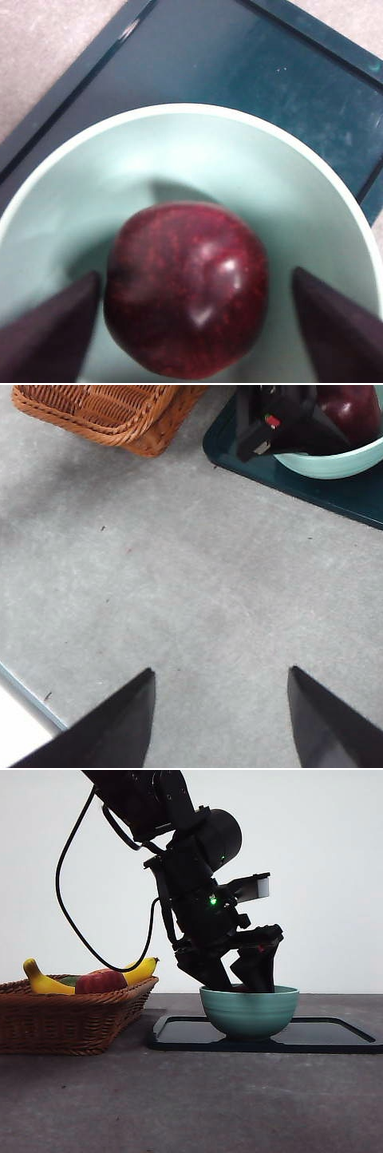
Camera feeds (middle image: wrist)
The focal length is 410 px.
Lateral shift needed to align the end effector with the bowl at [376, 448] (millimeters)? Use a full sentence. For the fingers to line up with the bowl at [376, 448], the hand should shift 102 mm to the right.
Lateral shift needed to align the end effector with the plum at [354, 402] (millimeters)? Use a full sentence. For the fingers to line up with the plum at [354, 402], the hand should shift 92 mm to the right.
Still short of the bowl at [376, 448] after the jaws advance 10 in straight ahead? no
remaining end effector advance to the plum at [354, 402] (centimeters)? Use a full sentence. The plum at [354, 402] lies ahead of the gripper tips, along the gripper axis, by 20.2 cm.
